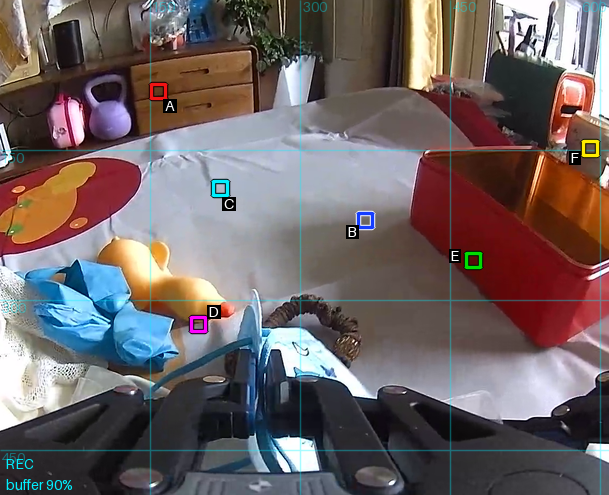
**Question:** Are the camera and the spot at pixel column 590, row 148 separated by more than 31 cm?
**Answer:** Yes

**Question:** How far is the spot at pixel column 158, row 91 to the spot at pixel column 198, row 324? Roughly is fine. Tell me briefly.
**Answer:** Just about 140 cm.

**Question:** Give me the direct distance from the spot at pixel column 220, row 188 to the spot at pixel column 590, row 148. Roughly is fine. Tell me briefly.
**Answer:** It's about 52 cm.

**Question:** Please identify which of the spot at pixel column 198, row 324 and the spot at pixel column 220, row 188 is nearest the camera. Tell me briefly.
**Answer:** The spot at pixel column 198, row 324 is nearer.

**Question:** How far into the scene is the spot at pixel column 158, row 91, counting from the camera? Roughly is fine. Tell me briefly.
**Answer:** Depth: 138 cm.

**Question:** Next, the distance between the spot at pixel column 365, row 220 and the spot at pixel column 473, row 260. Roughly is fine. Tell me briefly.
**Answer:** Around 10 cm, point to point.

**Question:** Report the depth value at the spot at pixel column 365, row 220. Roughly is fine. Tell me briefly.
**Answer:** About 34 cm from the camera.

